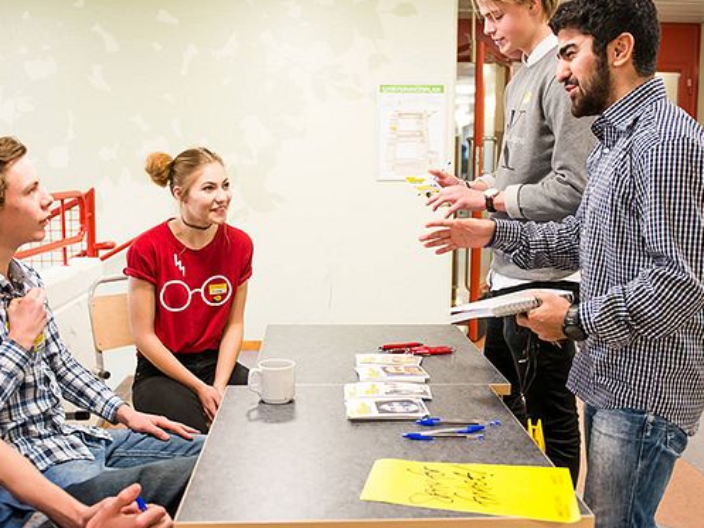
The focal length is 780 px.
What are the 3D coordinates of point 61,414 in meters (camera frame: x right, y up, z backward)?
(-0.66, -0.34, -1.73)

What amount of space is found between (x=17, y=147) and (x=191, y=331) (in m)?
0.91

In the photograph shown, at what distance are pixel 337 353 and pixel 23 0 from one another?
3688 millimetres

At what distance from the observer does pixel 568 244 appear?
1.97 metres

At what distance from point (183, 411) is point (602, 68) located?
1475 mm

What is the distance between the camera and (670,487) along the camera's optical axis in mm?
3259

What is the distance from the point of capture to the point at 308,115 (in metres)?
4.90

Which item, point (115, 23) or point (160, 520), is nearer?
point (160, 520)

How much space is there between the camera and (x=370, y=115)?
4.90m

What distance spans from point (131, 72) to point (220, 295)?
8.99ft

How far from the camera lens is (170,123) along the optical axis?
485cm

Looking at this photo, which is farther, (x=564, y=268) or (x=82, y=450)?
(x=564, y=268)

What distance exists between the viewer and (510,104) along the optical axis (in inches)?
93.7

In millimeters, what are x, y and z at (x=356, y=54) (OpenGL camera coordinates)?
(22, 1287, -4851)

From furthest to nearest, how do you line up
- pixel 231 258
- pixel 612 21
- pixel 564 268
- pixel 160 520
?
pixel 231 258 → pixel 564 268 → pixel 612 21 → pixel 160 520

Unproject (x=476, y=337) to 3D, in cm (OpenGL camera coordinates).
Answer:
(87, -52, -560)

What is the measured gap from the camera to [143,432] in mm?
1904

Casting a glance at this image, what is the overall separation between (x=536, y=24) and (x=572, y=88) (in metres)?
0.65

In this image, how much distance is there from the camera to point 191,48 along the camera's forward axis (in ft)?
15.7

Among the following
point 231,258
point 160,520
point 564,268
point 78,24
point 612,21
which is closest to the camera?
point 160,520

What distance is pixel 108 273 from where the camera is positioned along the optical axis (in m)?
4.95

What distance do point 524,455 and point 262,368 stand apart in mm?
596

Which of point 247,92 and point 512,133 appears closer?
point 512,133
